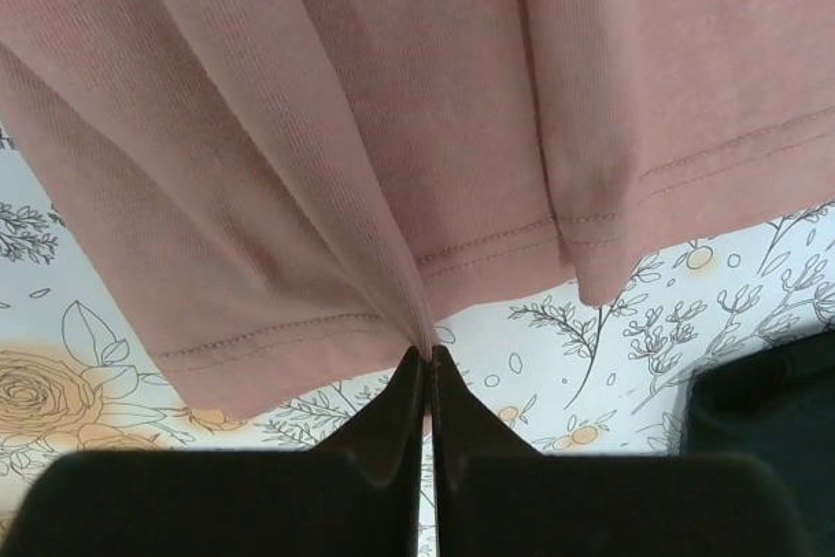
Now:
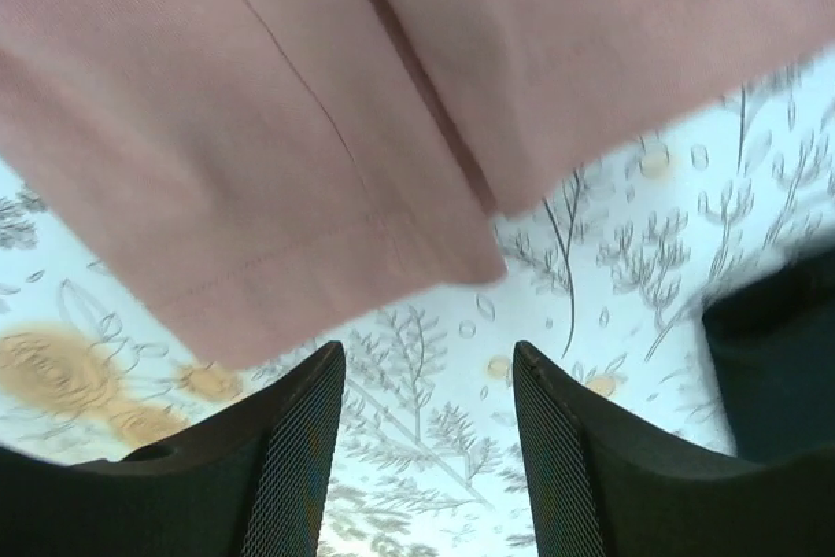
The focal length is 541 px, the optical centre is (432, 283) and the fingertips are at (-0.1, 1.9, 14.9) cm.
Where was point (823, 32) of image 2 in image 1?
out of view
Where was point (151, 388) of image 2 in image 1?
[143, 415]
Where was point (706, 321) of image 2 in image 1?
[696, 390]
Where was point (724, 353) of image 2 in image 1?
[708, 421]
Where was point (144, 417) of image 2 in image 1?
[123, 443]
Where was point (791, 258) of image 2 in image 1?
[769, 344]
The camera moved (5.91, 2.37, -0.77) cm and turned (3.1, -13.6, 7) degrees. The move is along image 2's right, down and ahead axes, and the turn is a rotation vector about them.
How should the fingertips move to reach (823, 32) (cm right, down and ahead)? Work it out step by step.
Match in image 1: out of view, so can't triangulate
Estimated depth ≈ 13.8 cm
Right of the camera ≈ 10.1 cm
Down from the camera ≈ -6.5 cm
Offset = (right, down, depth) - fingertips = (10.1, -6.5, 13.8) - (-0.1, 1.9, 14.9) = (10.2, -8.4, -1.1) cm
Would the fingertips close on that exact spot? no
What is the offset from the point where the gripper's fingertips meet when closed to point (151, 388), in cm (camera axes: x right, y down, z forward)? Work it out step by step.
Match in image 1: (143, 415)
Lens distortion: small
Corrected for the turn = (143, 415) rotated by (-3.1, 13.6, -7) degrees = (307, 458)
Disparity in x = 307 - 151 = 156 px
Pixels from centre = 307 - 432 = -125 px
Depth = (focal length × move right - pixels from centre × move ahead) / disparity = (541 × 5.91 - (-125) × (-0.77)) / 156 = (3197.31 - 96.25) / 156 = 3101.06 / 156 = 19.9 cm
Right of the camera ≈ -10.5 cm
Down from the camera ≈ 3.9 cm
Offset = (right, down, depth) - fingertips = (-10.5, 3.9, 19.9) - (-0.1, 1.9, 14.9) = (-10.4, 2.0, 5.0) cm
Would the fingertips close on that exact spot? no
